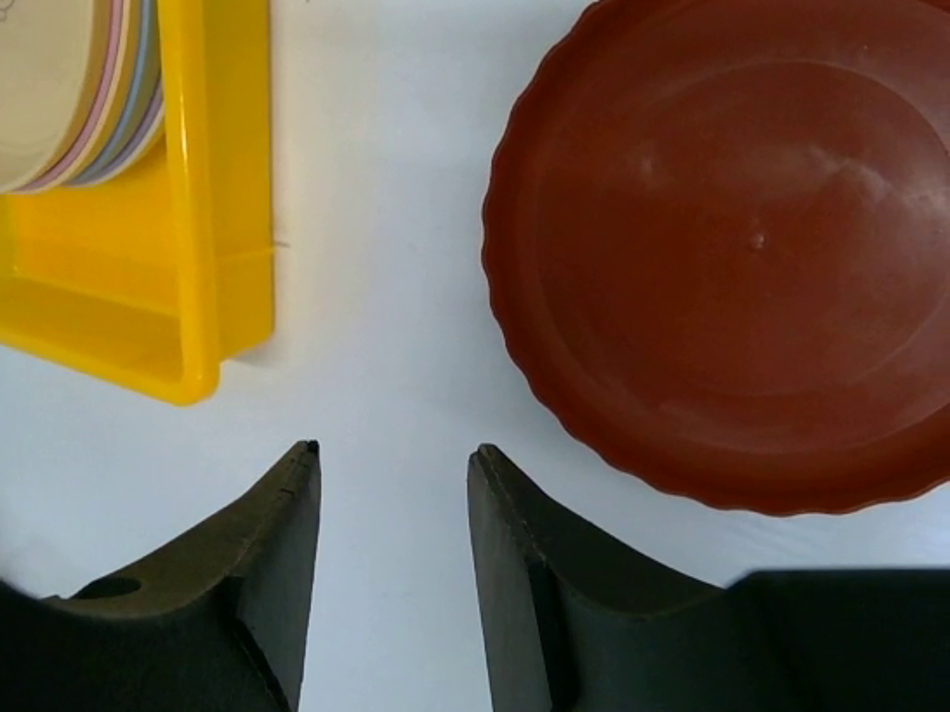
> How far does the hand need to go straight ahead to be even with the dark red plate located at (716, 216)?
about 9.5 centimeters
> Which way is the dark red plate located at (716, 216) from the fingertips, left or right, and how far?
right: 10.3 centimeters
